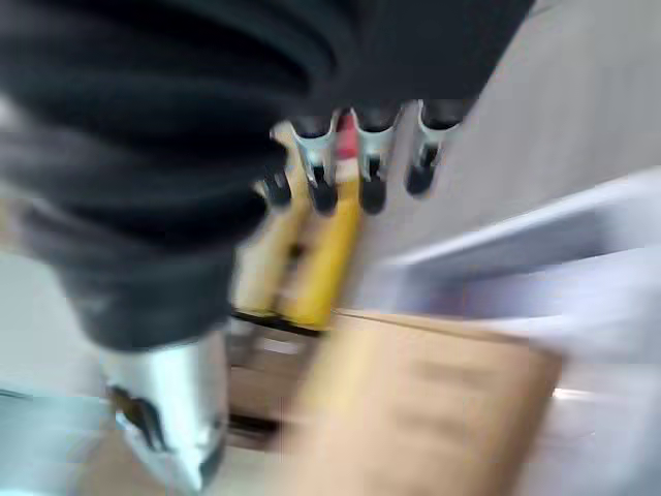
What's the depth to the surface at (429,151)?

5.1 inches

Depth reading at the surface at (211,269)?

2.7 inches

Work out how far the surface at (162,463) is from the camera's viewpoint.

4.6 inches

what depth is the surface at (401,33) at

2.6 inches

In three-dimensional space, how far apart are the surface at (401,33) and the surface at (211,269)?

2.4 inches

